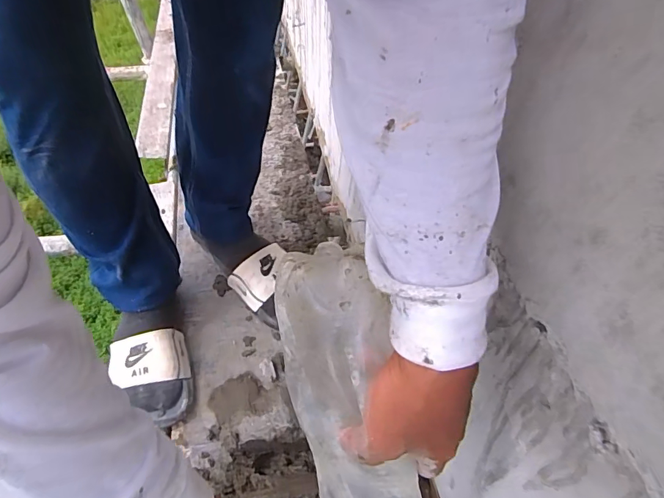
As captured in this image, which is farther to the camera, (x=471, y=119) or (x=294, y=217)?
(x=294, y=217)

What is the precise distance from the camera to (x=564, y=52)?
0.895 ft

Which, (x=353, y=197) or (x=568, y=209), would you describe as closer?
(x=568, y=209)

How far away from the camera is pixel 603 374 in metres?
0.268

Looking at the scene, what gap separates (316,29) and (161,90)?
483 millimetres

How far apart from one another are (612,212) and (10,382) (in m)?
0.304

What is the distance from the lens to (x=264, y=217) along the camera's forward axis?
927 mm

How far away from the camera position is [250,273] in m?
0.766

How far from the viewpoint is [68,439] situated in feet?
0.724

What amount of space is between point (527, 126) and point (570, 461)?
225 millimetres

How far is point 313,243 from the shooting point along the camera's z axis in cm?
88.1

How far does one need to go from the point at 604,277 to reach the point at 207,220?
0.581 metres

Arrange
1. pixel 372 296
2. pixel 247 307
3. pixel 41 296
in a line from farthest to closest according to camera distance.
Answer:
1. pixel 247 307
2. pixel 372 296
3. pixel 41 296

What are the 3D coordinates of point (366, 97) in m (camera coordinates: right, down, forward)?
(0.018, -0.086, 0.258)

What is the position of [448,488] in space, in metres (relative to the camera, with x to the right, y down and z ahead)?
(0.136, 0.287, 0.570)

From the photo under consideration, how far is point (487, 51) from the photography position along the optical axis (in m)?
0.238

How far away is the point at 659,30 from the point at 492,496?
1.346ft

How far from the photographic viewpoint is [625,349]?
251 mm

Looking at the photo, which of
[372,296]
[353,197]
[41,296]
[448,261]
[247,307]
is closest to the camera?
[41,296]

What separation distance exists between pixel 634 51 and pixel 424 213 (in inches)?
4.74

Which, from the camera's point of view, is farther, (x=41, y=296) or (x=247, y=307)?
(x=247, y=307)

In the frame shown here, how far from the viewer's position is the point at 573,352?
0.950 feet

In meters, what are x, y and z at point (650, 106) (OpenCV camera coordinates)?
(0.143, -0.065, 0.223)
